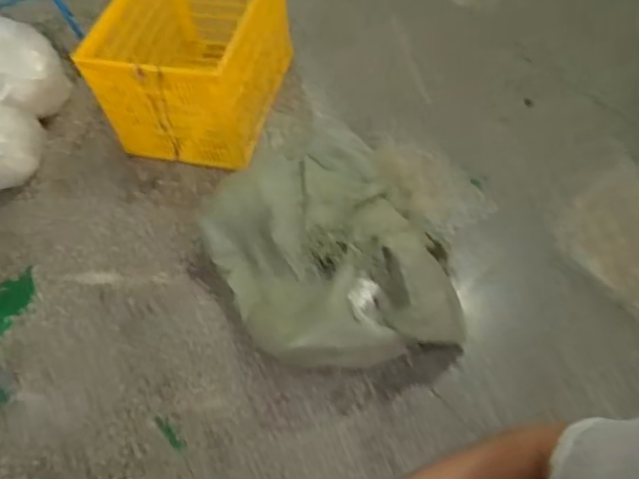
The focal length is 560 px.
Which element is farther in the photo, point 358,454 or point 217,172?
point 217,172

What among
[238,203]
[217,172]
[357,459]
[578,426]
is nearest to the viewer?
[578,426]

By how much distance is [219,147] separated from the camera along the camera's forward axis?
2.000m

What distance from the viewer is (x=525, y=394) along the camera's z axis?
4.678 ft

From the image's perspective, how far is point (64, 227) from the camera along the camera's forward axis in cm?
191.2

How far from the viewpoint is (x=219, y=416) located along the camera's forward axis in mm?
1484

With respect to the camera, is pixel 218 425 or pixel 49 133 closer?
pixel 218 425

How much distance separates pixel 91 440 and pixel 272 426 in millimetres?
478

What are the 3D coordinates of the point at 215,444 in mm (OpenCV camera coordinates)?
(-267, 529, 1437)

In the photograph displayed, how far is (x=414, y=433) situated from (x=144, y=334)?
0.826m

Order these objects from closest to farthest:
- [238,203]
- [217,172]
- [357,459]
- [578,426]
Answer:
[578,426] → [357,459] → [238,203] → [217,172]

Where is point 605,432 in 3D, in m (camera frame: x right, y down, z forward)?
(0.199, 0.134, 0.379)

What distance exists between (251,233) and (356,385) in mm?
508

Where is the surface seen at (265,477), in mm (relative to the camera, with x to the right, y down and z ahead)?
(-134, 590, 1376)

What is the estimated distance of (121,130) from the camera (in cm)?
199.1

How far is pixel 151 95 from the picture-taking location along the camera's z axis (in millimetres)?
1806

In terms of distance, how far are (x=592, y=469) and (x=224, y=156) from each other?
71.50 inches

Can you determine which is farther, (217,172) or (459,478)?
(217,172)

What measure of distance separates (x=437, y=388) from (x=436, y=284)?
0.283 m

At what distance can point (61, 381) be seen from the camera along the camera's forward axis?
1582 millimetres

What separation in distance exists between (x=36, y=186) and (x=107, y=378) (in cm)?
81.4

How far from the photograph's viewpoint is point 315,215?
4.990ft

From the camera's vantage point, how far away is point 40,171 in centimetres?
206.4
